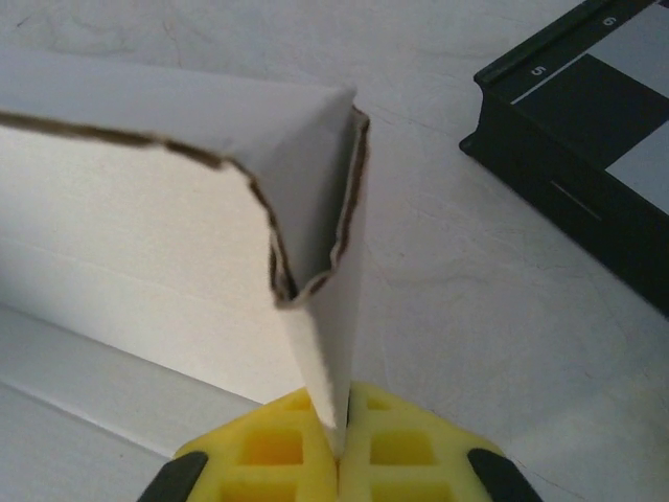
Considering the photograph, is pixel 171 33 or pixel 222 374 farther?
pixel 171 33

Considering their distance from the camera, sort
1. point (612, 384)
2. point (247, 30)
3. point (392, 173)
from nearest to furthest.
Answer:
1. point (612, 384)
2. point (392, 173)
3. point (247, 30)

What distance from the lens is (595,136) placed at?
0.462ft

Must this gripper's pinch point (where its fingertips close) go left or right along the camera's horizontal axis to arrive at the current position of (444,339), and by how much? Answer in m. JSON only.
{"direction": "right", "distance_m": 0.043}

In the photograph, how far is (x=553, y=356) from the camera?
0.149 metres

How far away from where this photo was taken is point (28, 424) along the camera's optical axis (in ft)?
0.540

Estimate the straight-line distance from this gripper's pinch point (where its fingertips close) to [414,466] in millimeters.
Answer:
36

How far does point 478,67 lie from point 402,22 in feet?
0.186

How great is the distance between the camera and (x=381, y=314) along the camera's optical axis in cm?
16.5

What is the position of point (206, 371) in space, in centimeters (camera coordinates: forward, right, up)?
(15.2, -4.6, -4.4)

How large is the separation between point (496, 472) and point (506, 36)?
236 mm

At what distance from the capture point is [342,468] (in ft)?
0.197

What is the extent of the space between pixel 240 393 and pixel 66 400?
0.076m

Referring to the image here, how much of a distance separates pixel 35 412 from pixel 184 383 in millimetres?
64

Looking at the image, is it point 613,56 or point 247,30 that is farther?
point 247,30

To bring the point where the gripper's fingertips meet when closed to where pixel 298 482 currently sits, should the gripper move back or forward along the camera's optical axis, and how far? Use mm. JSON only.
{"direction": "back", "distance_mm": 36}

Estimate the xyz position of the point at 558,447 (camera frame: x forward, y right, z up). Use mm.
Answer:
(137, 77, -65)

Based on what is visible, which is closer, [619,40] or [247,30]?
[619,40]

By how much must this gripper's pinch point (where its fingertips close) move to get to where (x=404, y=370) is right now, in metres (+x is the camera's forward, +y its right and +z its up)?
(0.062, 0.027, -0.009)

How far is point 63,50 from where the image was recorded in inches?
10.75

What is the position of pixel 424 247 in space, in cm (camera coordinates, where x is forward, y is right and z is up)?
(17.5, 4.1, 0.2)

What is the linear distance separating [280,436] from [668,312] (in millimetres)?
152

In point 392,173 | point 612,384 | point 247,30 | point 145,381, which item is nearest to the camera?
point 612,384

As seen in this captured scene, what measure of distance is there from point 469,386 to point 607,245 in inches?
2.92

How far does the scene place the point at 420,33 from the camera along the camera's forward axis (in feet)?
0.766

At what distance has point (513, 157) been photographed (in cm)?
16.6

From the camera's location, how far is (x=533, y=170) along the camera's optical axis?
0.162 metres
